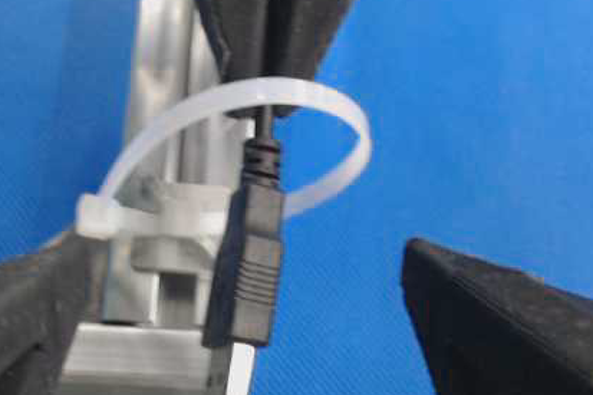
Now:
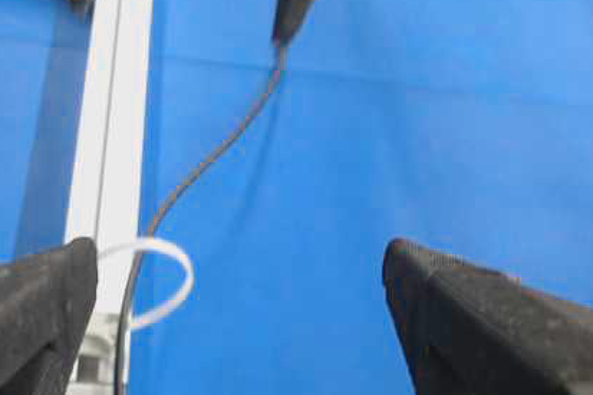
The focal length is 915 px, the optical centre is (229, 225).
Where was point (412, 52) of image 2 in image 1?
out of view
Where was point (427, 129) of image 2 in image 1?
out of view
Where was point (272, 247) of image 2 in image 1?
[492, 36]
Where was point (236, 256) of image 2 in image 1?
[431, 54]
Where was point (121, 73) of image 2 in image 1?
out of view
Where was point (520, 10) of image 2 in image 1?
out of view
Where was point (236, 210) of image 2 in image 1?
out of view
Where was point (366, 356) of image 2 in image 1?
out of view
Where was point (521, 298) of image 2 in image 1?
on the gripper
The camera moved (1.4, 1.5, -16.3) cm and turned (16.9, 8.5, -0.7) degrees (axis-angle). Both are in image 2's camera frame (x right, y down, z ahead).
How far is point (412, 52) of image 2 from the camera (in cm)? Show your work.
Match in image 1: out of view, so can't triangulate
Estimated depth ≈ 55.3 cm
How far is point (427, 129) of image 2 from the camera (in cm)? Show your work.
Match in image 1: out of view, so can't triangulate
Estimated depth ≈ 50.4 cm
